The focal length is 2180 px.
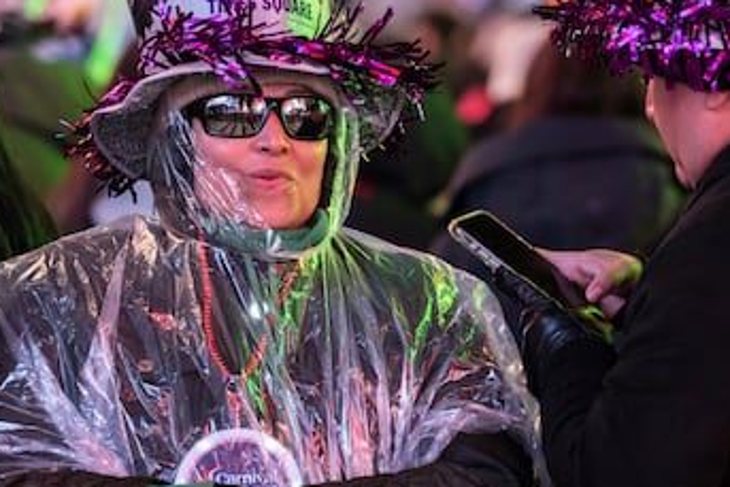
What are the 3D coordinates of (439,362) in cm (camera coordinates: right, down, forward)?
(13, 20, 375)

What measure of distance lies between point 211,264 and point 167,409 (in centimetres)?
27

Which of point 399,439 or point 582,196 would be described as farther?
point 582,196

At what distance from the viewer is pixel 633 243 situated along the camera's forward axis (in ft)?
21.2

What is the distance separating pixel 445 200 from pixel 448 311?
304 cm

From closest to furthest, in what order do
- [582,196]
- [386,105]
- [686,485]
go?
[686,485] → [386,105] → [582,196]

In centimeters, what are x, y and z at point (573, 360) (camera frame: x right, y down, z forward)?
(34, 19, 359)

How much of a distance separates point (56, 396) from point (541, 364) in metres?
0.81

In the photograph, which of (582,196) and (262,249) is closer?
(262,249)

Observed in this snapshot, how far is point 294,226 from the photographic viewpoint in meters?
3.76

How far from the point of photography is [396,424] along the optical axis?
12.1ft

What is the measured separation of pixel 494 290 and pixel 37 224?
1.01m

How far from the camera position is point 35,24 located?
8.37 meters

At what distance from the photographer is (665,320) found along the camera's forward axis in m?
3.35

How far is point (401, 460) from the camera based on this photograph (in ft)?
12.0

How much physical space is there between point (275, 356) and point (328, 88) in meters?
0.49

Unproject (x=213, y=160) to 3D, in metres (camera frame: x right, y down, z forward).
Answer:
(-0.26, -0.14, 3.74)

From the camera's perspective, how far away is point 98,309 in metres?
3.70

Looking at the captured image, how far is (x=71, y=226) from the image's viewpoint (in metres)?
6.12

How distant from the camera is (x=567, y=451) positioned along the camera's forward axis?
3.45 m

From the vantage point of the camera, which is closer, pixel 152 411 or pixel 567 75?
pixel 152 411

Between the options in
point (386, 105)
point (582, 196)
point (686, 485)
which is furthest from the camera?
point (582, 196)

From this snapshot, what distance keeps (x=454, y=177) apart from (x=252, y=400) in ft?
11.1
